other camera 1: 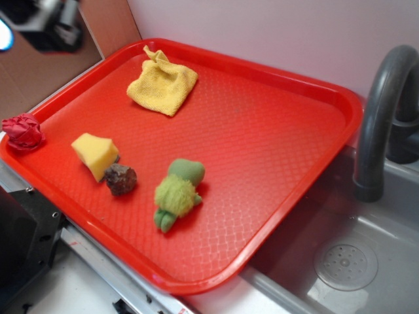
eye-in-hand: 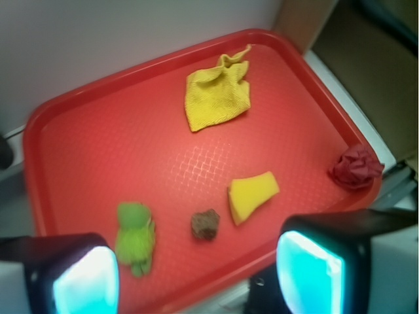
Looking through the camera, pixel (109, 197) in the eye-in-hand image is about 287 mm away.
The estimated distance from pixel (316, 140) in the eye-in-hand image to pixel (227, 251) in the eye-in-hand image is 203 mm.
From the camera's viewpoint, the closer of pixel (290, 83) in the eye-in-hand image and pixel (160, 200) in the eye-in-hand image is pixel (160, 200) in the eye-in-hand image.
